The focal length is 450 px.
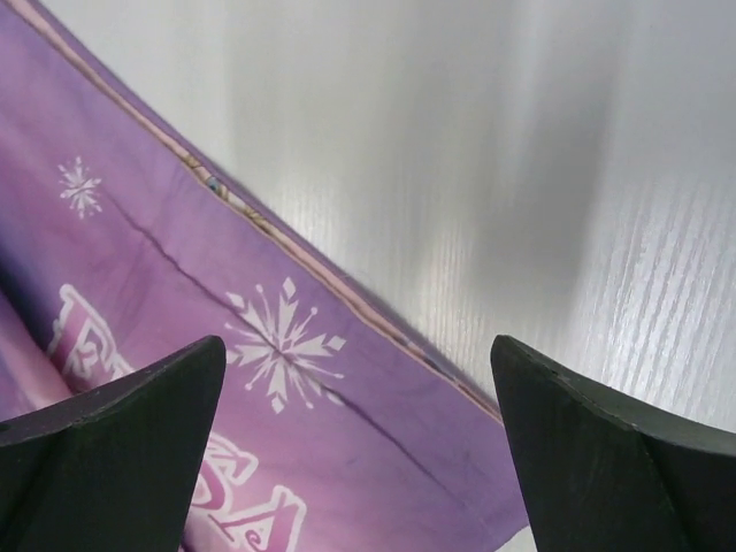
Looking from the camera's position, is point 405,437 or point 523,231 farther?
point 405,437

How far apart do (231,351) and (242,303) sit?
0.092ft

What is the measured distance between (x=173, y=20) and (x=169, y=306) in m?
0.138

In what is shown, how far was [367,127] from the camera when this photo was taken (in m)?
0.178

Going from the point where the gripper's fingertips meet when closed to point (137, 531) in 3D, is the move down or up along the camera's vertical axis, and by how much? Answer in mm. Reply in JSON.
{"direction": "down", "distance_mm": 32}

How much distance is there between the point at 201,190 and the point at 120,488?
155 mm

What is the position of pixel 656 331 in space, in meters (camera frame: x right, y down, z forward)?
(0.104, 0.019, 0.161)

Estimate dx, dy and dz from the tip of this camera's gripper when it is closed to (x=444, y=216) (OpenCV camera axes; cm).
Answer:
(3.4, -4.5, 2.8)

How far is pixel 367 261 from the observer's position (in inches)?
7.64

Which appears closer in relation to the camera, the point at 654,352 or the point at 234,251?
the point at 654,352

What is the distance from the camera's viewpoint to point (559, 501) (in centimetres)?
9.9

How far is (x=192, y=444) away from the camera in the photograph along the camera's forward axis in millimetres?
121

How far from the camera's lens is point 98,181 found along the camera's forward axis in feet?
0.772

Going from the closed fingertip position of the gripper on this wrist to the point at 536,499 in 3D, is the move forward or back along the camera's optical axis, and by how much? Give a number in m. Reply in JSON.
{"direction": "back", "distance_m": 0.038}

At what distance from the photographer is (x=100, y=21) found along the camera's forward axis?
0.208 metres

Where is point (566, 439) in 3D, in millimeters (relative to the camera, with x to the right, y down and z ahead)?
(42, 34, 95)

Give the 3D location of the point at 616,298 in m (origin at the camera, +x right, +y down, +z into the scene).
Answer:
(0.091, 0.007, 0.163)

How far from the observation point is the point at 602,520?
0.081m

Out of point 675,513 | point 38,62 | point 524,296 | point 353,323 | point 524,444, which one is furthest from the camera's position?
point 38,62

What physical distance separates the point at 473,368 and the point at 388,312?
0.142 ft

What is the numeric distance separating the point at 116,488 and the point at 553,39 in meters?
0.173

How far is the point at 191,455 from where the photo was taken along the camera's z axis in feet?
0.394

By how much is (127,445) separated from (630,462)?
9.1 centimetres

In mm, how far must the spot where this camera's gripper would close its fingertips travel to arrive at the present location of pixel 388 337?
52

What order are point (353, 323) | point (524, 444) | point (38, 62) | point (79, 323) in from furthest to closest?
point (79, 323) > point (38, 62) > point (353, 323) > point (524, 444)

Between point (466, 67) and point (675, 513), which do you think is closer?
point (675, 513)

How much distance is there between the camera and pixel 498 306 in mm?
179
